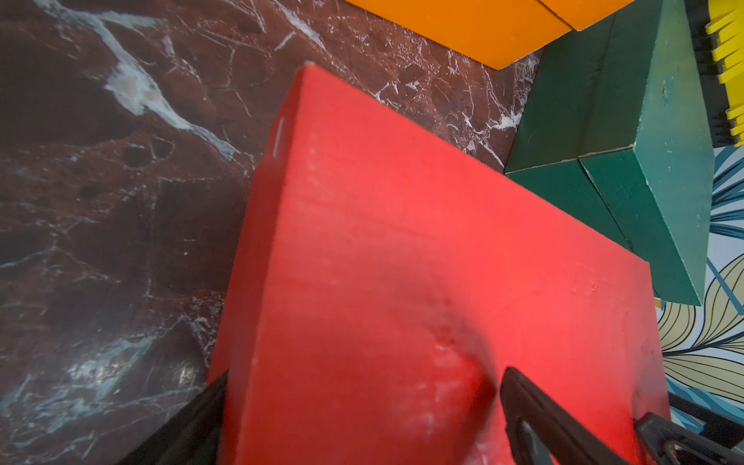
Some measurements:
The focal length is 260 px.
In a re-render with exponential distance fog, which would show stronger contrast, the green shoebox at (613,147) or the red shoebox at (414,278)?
The red shoebox
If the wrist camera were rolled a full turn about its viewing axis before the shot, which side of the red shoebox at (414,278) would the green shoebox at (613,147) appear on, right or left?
Right
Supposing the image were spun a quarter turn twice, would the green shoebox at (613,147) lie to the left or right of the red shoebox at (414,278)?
Left
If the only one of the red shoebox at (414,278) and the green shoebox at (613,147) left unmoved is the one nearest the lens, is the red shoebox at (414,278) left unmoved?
Yes
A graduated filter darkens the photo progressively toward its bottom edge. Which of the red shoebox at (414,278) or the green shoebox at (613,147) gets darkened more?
The red shoebox
